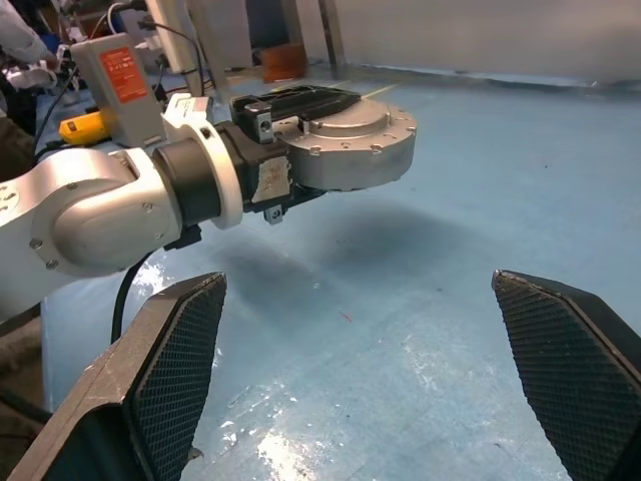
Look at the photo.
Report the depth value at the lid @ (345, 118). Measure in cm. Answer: Around 23.8cm
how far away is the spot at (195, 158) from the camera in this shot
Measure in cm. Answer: Around 20.8cm
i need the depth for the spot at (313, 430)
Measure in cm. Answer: Around 18.3cm
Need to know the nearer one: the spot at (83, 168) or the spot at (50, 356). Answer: The spot at (83, 168)
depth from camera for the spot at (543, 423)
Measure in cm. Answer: Around 8.2cm
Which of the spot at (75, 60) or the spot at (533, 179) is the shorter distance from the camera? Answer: The spot at (533, 179)
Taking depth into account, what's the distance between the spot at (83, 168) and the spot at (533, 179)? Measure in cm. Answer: Around 33.2cm
